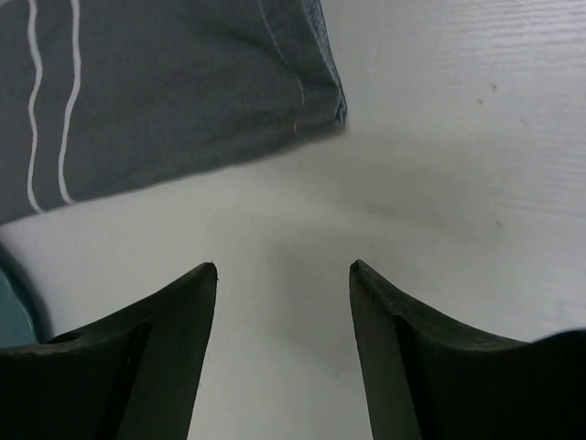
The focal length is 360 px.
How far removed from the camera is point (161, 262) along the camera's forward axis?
0.264m

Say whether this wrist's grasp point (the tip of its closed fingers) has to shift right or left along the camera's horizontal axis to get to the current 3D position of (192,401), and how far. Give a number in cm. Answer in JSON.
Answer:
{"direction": "left", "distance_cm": 2.8}

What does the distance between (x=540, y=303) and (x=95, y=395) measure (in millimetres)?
171

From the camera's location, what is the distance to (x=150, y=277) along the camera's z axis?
0.275 meters

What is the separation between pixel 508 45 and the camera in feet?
0.452

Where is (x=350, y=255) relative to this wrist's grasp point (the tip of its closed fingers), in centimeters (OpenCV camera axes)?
(3.5, -0.2, 4.5)

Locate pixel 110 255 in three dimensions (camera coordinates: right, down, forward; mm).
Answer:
(-148, 26, 289)

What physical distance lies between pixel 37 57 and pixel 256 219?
20.7cm

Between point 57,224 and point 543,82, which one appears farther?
point 57,224

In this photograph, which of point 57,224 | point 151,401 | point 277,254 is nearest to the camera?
point 151,401

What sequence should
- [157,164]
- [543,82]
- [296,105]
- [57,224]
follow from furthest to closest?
[57,224], [157,164], [296,105], [543,82]

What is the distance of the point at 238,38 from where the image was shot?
0.609ft

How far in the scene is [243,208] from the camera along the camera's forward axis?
0.217 metres

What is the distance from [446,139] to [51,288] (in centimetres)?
36.9

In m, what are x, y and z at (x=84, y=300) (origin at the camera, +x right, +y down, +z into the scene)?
(-0.191, 0.070, 0.326)

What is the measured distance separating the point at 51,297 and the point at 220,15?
31.6 cm

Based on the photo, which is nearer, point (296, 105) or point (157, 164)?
point (296, 105)

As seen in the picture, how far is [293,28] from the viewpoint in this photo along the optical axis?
170 millimetres

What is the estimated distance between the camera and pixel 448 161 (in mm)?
157

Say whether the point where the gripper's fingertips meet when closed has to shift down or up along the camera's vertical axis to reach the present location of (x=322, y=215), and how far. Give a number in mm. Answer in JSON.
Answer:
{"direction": "up", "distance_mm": 23}

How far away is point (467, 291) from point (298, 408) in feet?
0.473

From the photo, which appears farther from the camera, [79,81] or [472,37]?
[79,81]

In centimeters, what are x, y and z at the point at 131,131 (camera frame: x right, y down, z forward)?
(-10.8, -6.0, 23.8)

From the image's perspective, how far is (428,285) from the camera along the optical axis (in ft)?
0.586

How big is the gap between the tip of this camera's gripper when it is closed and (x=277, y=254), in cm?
6.6

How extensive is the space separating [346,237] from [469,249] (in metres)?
0.059

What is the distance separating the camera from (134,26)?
212mm
